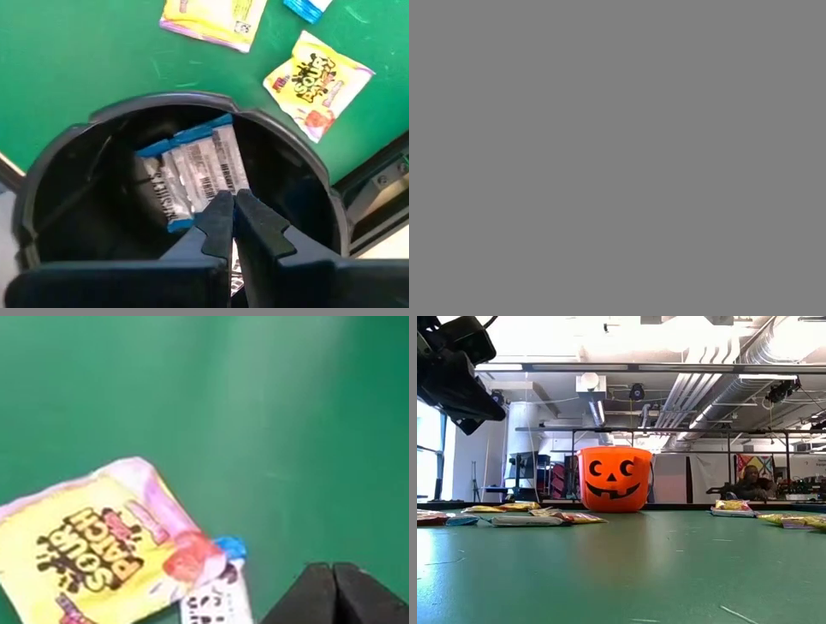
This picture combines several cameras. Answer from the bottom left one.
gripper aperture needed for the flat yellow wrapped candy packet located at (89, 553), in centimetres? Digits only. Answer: 7.7
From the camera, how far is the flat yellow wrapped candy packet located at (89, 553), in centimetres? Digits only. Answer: 21.8
